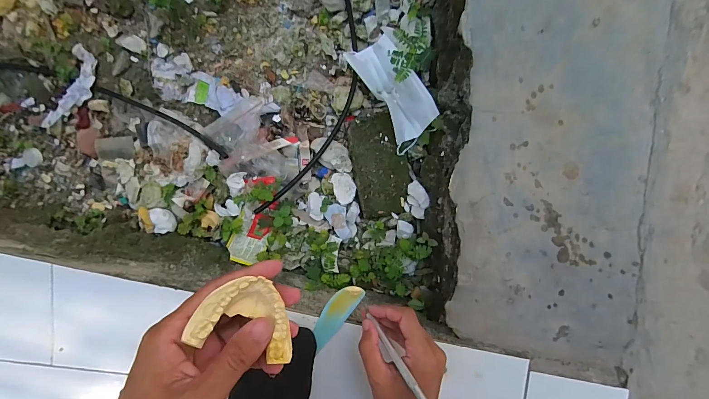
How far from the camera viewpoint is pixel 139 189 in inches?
21.46

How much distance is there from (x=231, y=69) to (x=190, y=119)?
11.0cm

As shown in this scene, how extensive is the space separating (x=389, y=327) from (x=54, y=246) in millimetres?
460

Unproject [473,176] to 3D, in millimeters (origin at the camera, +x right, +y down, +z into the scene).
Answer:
(147, -29, 408)

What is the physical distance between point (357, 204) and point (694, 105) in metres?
0.468

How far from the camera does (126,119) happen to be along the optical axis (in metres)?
0.561

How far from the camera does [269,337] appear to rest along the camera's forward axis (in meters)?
0.212

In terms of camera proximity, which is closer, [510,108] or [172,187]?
[510,108]

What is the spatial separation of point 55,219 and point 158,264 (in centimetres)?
20.9

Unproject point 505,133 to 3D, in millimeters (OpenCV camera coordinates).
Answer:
(187, -81, 408)

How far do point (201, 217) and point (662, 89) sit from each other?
0.668 m

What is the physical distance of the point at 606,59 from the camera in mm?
413

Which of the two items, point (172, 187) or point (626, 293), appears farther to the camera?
point (172, 187)

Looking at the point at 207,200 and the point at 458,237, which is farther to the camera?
the point at 207,200

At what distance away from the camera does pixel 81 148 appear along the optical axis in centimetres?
54.6

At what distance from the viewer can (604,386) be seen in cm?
41.8

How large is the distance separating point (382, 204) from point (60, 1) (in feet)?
2.020

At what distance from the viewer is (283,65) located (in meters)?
0.553

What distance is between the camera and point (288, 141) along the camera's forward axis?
0.516 m

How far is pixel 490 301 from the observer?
1.362 feet

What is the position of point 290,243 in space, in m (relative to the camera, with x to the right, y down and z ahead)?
(-0.103, 0.071, 0.538)
